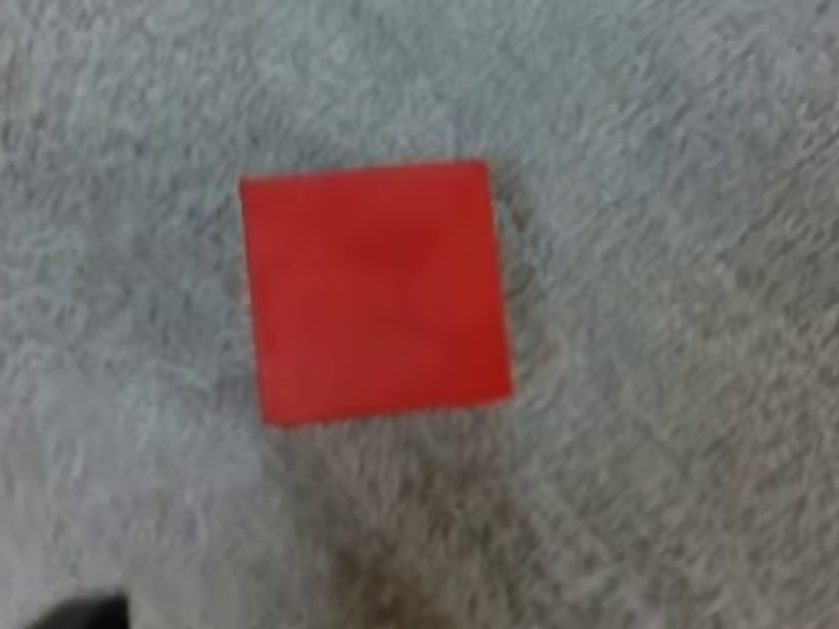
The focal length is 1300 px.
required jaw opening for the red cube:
0.04 metres.
